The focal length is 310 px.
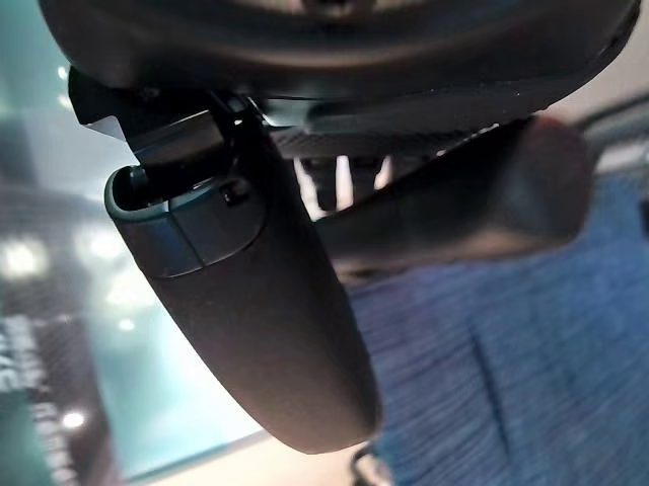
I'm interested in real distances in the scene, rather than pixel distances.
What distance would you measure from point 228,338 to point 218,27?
0.168 feet

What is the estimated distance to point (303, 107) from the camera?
0.06 meters

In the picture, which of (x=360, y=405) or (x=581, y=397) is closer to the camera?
(x=360, y=405)

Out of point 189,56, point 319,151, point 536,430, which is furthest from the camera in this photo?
point 536,430

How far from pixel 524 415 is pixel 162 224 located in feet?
0.93

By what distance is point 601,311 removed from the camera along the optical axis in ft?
0.90

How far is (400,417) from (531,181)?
17.9cm

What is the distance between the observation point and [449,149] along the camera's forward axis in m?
0.09

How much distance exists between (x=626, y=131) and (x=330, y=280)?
0.32 meters

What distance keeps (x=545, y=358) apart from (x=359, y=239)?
230 mm

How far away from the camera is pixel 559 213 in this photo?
7.3cm

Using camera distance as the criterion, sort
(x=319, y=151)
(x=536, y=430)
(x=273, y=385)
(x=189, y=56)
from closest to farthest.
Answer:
1. (x=189, y=56)
2. (x=273, y=385)
3. (x=319, y=151)
4. (x=536, y=430)

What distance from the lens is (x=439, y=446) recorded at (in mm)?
205

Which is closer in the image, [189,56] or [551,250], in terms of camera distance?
[189,56]

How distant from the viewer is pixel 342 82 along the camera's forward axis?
1.85 inches

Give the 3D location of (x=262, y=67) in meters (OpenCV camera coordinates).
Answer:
(-0.009, -0.027, 0.044)

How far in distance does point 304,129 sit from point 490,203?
0.05 m

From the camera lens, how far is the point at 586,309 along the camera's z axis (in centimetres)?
26.8

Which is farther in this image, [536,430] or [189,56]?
[536,430]

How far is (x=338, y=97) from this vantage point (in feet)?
0.17

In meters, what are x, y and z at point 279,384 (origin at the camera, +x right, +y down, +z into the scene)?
(-0.009, 0.028, 0.067)

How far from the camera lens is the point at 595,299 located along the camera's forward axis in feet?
0.90

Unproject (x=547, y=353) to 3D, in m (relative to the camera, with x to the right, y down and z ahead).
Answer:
(0.182, 0.081, 0.249)
